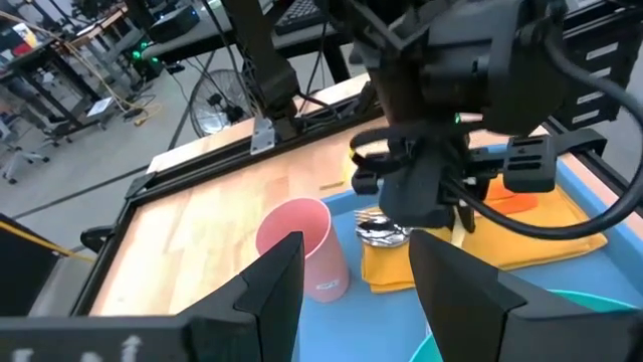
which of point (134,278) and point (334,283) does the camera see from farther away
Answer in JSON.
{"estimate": "point (134,278)"}
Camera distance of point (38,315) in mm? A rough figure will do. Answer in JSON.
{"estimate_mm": 1876}
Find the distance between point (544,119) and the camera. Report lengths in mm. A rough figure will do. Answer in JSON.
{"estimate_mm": 196}
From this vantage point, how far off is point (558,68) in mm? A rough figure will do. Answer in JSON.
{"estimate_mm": 181}
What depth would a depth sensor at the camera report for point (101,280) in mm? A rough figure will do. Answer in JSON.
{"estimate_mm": 545}
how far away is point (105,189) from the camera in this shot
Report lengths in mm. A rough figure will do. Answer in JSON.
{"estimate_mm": 2713}
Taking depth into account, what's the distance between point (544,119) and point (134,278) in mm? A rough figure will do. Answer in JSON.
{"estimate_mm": 583}
